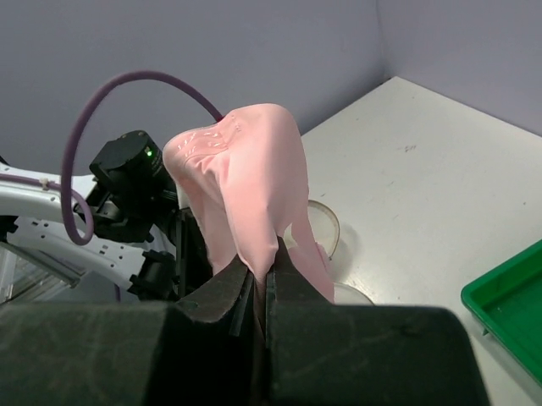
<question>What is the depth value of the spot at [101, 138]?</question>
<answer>71.5 centimetres, roughly.</answer>
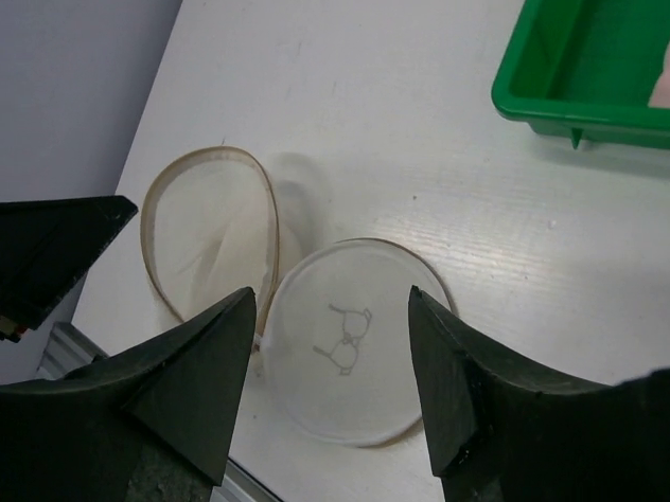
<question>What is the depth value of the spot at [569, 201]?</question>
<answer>28.1 centimetres, roughly.</answer>
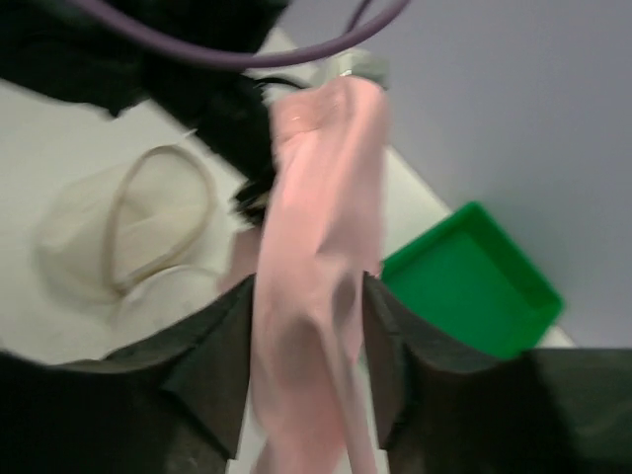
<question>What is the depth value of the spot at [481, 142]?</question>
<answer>67.6 centimetres, roughly.</answer>
